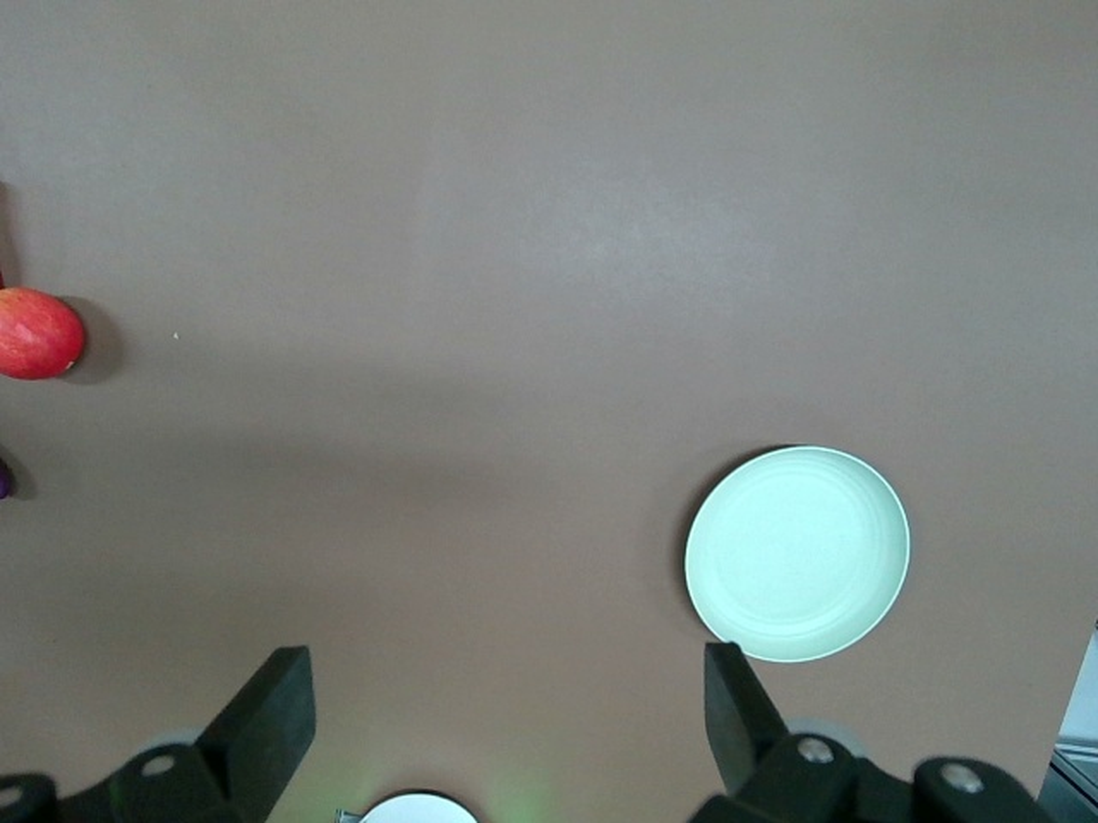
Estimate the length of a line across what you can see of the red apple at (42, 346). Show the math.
True size ≈ 7.3 cm
Edge pixels: (42, 292), (42, 378)
Size in the image = 378 − 292 = 86 px
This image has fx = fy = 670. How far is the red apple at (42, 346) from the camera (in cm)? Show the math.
Depth = focal length × true size / size in the image = 670 × 7.3 / 86 = 56.9 cm
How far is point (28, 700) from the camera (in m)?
0.671
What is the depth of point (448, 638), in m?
0.677
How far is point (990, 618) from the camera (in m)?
0.695
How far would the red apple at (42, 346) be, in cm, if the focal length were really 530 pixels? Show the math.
Depth = focal length × true size / size in the image = 530 × 7.3 / 86 = 45.0 cm
